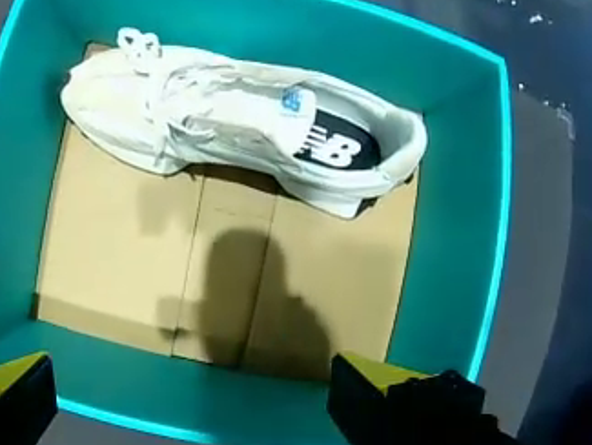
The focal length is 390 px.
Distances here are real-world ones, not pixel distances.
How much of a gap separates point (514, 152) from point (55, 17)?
20.17 inches

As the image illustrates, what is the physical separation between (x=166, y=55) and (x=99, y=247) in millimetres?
181

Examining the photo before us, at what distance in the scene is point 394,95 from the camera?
36.1 cm

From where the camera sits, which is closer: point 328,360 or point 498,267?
point 498,267

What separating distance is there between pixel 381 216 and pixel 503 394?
11.85 inches

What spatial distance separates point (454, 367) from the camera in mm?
264

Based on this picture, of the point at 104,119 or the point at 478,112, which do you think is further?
the point at 478,112

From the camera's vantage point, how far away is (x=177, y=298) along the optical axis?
1.077ft

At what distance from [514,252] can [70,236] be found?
49.2 cm

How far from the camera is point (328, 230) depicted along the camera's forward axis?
14.20 inches

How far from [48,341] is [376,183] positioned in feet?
0.94

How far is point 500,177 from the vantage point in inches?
10.15

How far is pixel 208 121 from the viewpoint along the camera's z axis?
241mm

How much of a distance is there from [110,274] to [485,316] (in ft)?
1.02

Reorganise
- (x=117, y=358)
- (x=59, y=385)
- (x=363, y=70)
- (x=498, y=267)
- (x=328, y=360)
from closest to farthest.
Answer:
(x=59, y=385), (x=498, y=267), (x=117, y=358), (x=363, y=70), (x=328, y=360)

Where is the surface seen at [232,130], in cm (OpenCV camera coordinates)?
(-3.9, -5.9, 23.8)

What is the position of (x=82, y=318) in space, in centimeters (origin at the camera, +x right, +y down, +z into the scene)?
(-19.2, 9.0, 30.8)

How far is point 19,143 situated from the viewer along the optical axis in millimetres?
231

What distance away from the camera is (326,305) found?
1.174 feet

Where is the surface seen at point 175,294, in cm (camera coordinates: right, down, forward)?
(-10.6, 6.5, 32.8)

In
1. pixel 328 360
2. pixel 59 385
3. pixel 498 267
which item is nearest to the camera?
pixel 59 385

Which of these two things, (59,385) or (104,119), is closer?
(59,385)

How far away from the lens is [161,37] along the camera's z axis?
0.987ft
